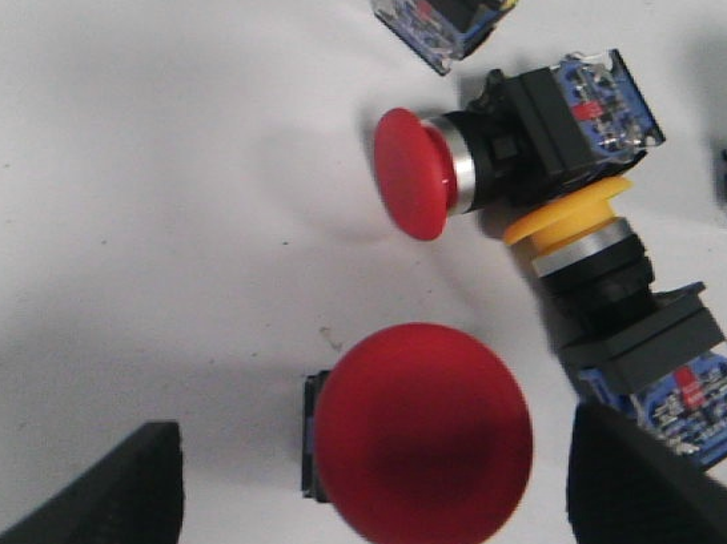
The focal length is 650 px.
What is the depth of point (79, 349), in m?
0.17
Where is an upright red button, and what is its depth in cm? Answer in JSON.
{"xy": [424, 458], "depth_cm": 11.0}
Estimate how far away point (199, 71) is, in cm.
19.6
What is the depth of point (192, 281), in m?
0.18
